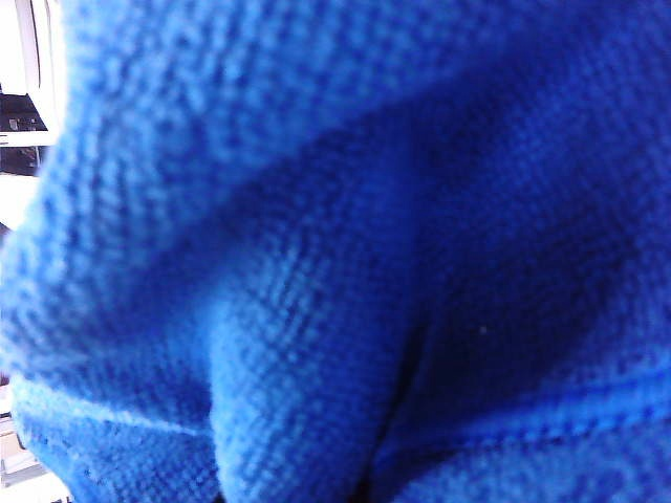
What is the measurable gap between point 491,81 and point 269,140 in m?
0.030

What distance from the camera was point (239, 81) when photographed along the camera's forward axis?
52 mm

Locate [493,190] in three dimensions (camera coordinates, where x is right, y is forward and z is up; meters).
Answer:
(0.022, 0.070, 0.009)

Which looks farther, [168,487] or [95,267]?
[168,487]

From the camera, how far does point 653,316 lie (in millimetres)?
64

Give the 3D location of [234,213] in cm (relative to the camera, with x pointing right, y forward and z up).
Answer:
(-1.4, 6.1, 0.5)

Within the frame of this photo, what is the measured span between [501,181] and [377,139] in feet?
0.069

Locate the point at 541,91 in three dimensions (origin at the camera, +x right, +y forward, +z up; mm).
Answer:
(27, 64, 21)

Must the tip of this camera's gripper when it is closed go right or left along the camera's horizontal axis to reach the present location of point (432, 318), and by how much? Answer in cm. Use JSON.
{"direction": "right", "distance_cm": 2.4}

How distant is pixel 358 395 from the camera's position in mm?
72

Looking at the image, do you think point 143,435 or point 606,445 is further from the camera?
point 143,435

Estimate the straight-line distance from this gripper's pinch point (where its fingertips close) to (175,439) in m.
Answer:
0.024

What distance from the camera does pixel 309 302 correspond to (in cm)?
6.5

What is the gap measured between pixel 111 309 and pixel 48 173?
19 mm

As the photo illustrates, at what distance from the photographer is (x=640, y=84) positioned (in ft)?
0.200

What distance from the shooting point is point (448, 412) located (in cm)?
7.4

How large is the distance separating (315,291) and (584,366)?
40 millimetres

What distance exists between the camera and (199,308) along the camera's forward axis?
0.226 ft

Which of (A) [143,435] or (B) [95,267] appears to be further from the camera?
(A) [143,435]

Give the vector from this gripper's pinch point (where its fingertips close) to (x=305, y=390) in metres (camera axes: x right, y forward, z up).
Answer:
(0.004, -0.027, 0.017)

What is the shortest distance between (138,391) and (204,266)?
25mm

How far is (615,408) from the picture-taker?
0.064 m

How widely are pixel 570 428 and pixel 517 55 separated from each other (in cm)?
5.0

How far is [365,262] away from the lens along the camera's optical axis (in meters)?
0.067
